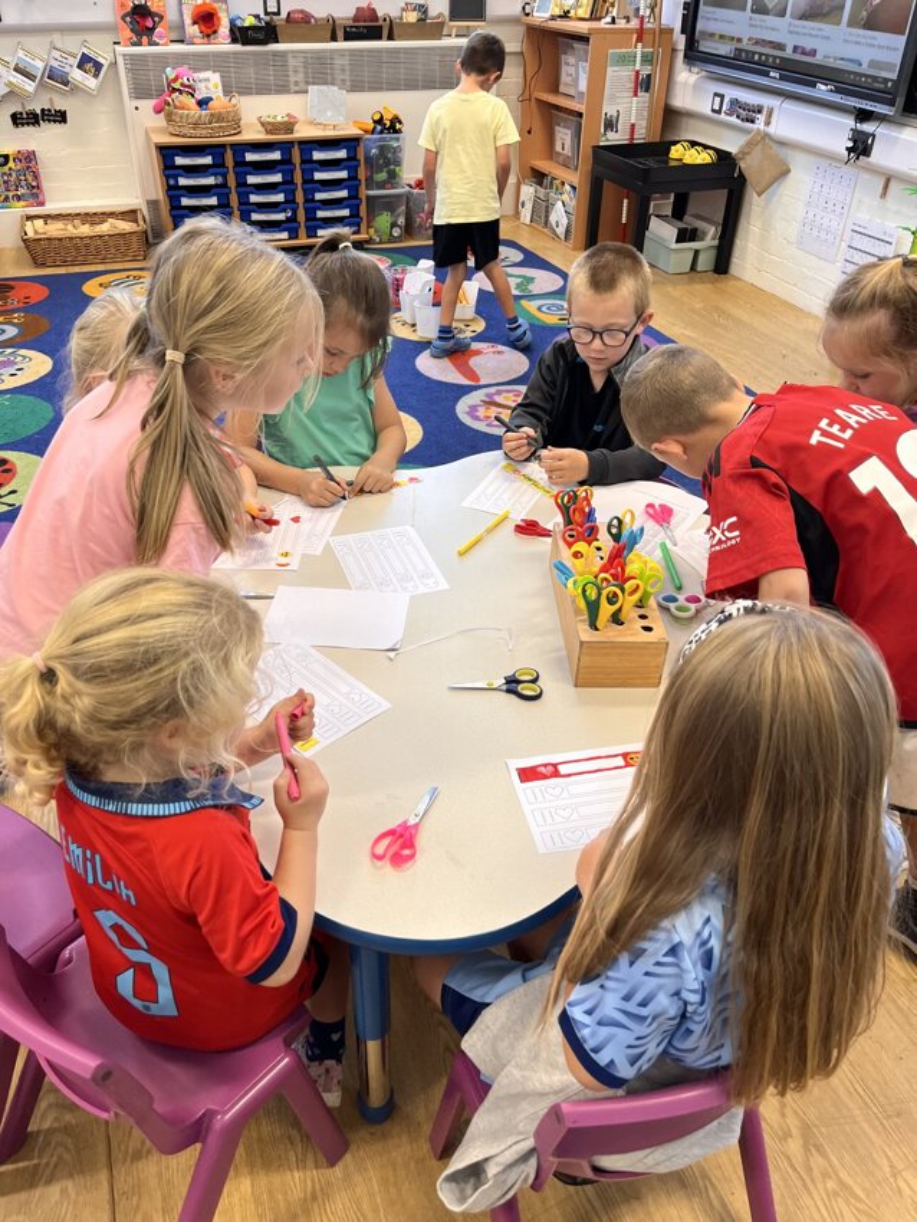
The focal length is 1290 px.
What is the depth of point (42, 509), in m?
1.850
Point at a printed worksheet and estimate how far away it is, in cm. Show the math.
Location: (325, 687)
Opposite edges: (259, 663), (370, 720)
Apparent size = sqrt((370 - 259)^2 + (720 - 663)^2) = 125 px
True size ≈ 17.7 cm
Distance from the camera = focal length * true size / apparent size = 1290 * 17.7 / 125 = 182.7 cm
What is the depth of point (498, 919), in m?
1.523
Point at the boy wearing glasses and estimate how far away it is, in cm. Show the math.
Location: (590, 377)
Opposite edges: (567, 483), (615, 242)
Apparent size = sqrt((615 - 567)^2 + (483 - 242)^2) = 246 px
True size ≈ 48.2 cm
Distance from the camera = focal length * true size / apparent size = 1290 * 48.2 / 246 = 252.8 cm
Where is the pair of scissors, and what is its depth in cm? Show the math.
Location: (510, 685)
Opposite edges: (449, 685), (539, 685)
Apparent size = 539 - 449 = 90 px
True size ≈ 12.9 cm
Distance from the camera = focal length * true size / apparent size = 1290 * 12.9 / 90 = 184.9 cm
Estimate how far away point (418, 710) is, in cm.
179.8
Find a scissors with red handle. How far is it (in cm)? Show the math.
Location: (403, 835)
Opposite edges: (384, 860), (439, 787)
Apparent size = sqrt((439 - 384)^2 + (860 - 787)^2) = 91 px
True size ≈ 11.3 cm
Distance from the camera = focal length * true size / apparent size = 1290 * 11.3 / 91 = 160.2 cm
